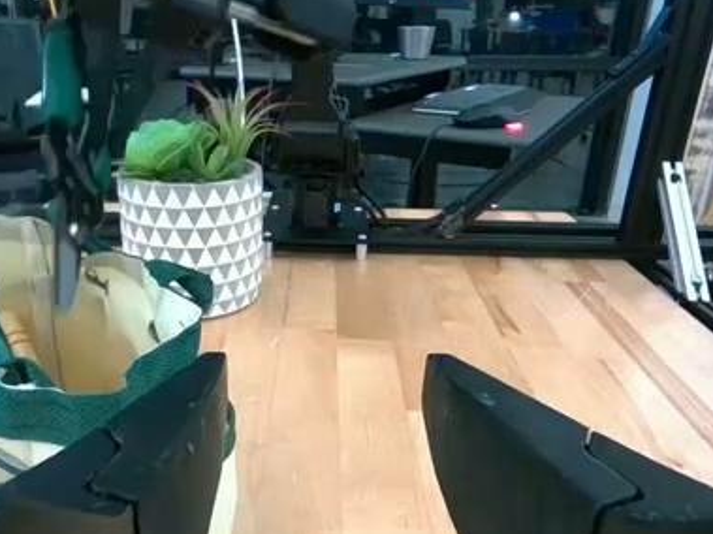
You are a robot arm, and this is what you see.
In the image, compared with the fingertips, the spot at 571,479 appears lower.
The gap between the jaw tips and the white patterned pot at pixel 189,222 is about 421 millimetres.
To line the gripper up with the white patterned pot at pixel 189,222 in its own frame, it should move 78 millimetres to the left and 81 millimetres down.
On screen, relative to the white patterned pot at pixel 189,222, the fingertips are lower.
